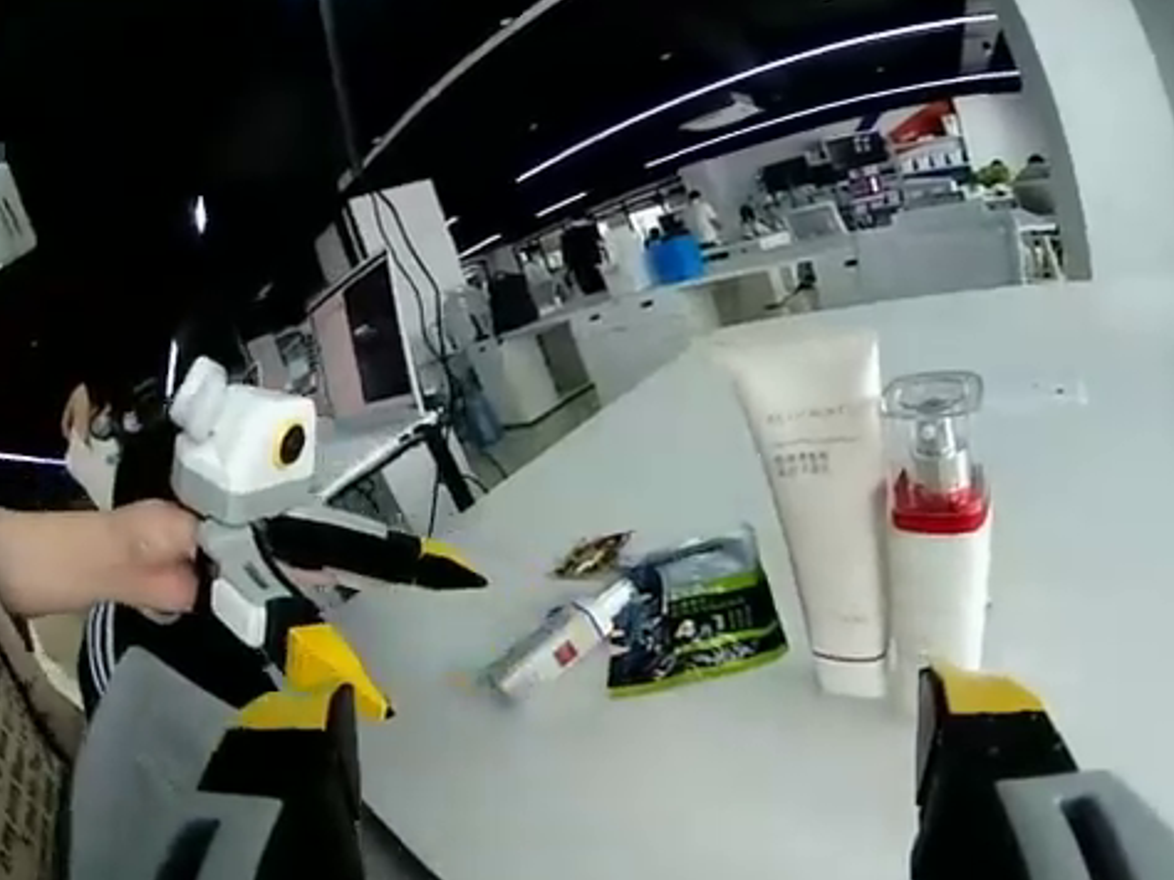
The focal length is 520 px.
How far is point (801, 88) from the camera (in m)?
4.36
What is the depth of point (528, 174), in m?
4.90
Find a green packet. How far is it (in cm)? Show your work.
Position in the image: (702, 620)
Endpoints: (620, 630), (769, 592)
Apparent span = √((769 - 620)² + (630 - 592)²) = 154 px
True span ≈ 10.6 cm
Depth = focal length × true span / apparent span = 520 × 10.6 / 154 = 35.8 cm
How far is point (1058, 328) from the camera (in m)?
0.56
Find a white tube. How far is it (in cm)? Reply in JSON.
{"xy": [806, 390], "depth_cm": 18.6}
